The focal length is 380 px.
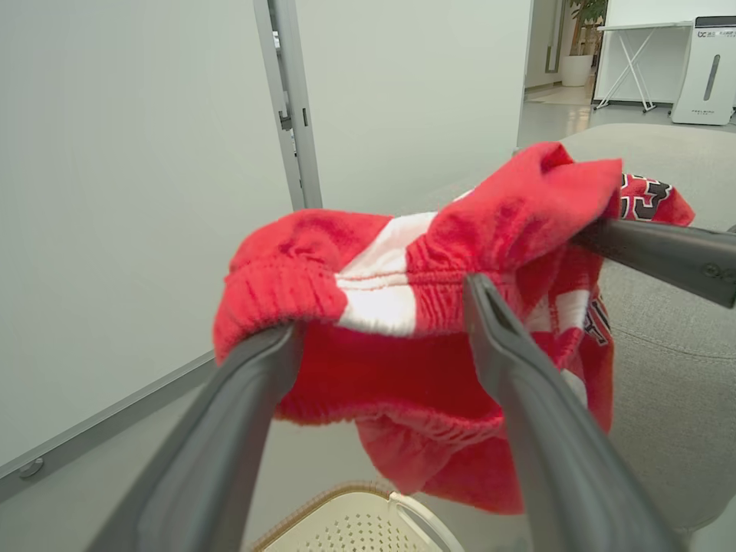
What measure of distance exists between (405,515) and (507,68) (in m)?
1.239

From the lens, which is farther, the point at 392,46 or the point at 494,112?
the point at 494,112

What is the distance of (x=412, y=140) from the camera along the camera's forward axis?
0.963 m

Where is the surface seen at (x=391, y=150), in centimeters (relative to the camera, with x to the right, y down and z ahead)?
(6.0, -31.2, 92.6)

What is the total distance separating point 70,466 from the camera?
636mm

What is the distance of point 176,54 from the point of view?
1.814 feet

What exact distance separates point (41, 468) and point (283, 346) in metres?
0.833

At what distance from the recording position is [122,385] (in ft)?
2.148

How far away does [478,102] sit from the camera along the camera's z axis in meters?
1.101

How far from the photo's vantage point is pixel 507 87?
1183mm

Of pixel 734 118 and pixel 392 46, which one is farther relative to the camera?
pixel 734 118

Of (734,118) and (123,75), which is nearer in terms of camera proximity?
(123,75)

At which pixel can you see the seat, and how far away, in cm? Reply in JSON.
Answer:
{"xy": [691, 361], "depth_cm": 32.6}

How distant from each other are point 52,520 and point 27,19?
2.289 feet

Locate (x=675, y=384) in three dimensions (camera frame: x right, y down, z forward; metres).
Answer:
(0.280, 0.100, 0.329)

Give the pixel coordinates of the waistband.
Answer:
(377, 291)

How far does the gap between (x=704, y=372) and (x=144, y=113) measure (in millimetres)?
749

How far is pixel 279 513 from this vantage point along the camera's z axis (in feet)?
1.796

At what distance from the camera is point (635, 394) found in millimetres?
348
